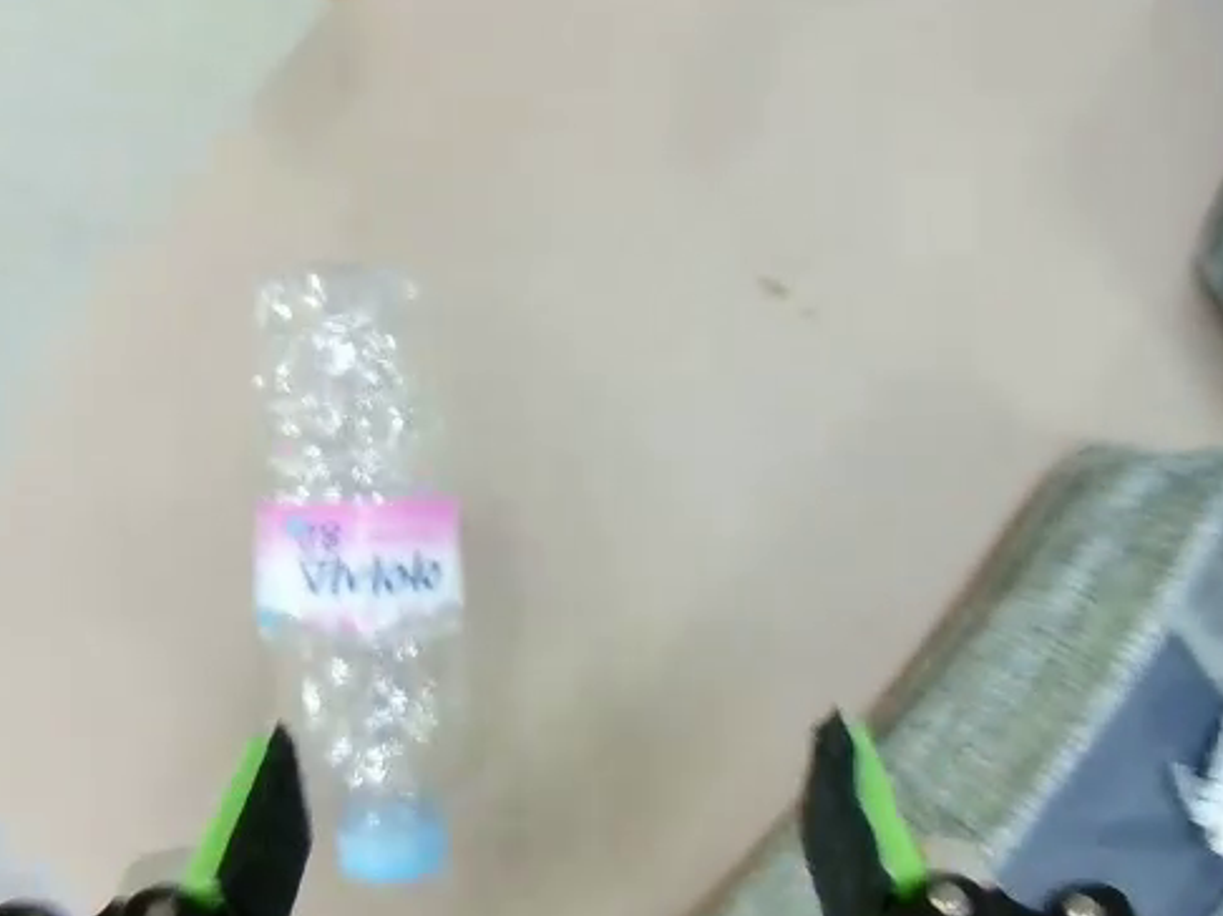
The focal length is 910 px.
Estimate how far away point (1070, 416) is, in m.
0.26
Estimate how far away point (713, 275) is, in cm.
26.7
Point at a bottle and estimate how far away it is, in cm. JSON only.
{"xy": [356, 552], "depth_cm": 22.7}
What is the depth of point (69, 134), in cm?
116.4
